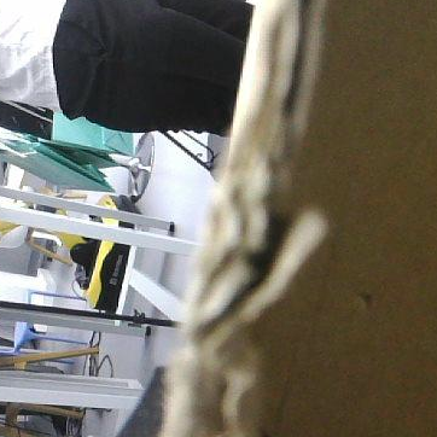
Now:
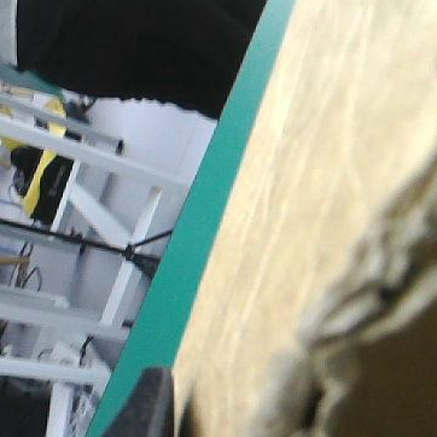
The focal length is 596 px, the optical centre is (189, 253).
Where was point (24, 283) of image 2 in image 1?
[97, 371]
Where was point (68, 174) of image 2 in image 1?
[126, 260]
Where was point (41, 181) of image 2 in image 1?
[102, 272]
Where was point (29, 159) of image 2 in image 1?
[88, 253]
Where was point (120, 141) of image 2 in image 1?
[171, 224]
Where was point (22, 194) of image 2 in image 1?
[85, 287]
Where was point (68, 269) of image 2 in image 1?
[137, 354]
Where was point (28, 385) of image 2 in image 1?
out of view
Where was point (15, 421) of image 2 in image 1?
out of view
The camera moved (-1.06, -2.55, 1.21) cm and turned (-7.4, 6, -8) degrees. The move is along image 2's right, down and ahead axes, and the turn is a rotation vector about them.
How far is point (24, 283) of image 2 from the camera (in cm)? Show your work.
Match in image 1: (97, 371)
Lens distortion: small
Corrected for the turn = (97, 371) rotated by (7.4, -6, 8) degrees = (23, 276)
Shift in y = 276 − 283 = -7 px, too small to triangulate
Depth by eye ≈ 312.9 cm
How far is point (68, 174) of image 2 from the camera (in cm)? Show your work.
Match in image 1: (126, 260)
Lens distortion: small
Corrected for the turn = (126, 260) rotated by (7.4, -6, 8) degrees = (66, 169)
Shift in y = 169 − 174 = -5 px, too small to triangulate
Depth by eye ≈ 268.0 cm
